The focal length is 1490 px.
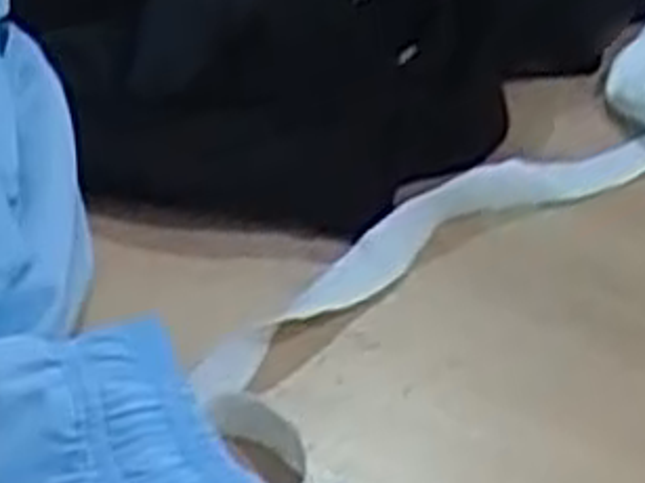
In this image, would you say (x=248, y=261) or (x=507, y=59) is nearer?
(x=248, y=261)

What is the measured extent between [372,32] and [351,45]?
14mm

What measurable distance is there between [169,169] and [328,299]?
9.3cm

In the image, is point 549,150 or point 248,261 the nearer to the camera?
point 248,261

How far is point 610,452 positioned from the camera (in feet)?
1.655

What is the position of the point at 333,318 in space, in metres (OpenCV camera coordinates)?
(0.004, 0.029, 0.564)

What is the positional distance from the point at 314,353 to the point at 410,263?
0.068 meters

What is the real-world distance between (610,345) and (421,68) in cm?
17.1

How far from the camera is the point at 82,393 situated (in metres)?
0.452

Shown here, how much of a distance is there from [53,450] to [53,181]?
0.161 m

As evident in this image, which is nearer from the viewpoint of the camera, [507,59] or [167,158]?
[167,158]

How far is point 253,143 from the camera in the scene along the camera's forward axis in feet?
2.064

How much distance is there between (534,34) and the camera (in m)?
0.692

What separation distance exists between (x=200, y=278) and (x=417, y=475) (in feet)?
0.447

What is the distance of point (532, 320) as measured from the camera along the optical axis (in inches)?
22.02

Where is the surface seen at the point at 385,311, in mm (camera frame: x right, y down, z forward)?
(24, 26, 566)

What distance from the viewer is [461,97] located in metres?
0.662

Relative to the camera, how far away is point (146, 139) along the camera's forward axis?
2.024ft

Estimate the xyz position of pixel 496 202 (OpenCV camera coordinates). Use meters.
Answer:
(0.071, -0.016, 0.618)

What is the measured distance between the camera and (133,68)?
0.633 m

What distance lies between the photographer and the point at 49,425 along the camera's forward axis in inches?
17.53
